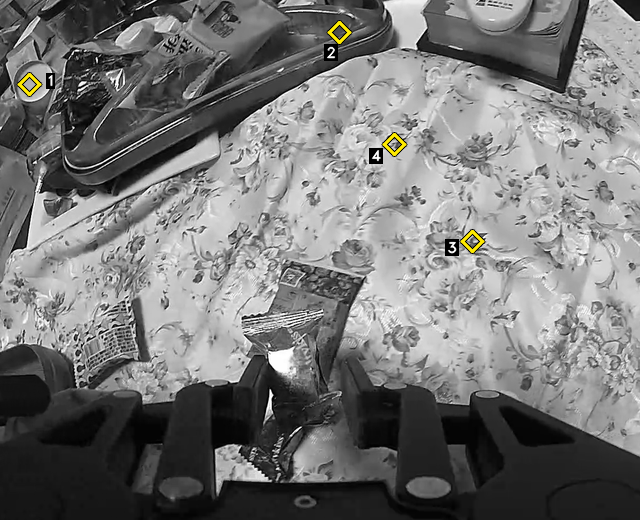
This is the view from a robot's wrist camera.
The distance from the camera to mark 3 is 9.4 inches.
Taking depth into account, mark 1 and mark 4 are 16.3 inches apart.
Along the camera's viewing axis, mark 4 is 10.7 inches out.
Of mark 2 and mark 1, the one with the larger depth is mark 1.
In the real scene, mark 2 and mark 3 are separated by 7.9 inches, point to point.
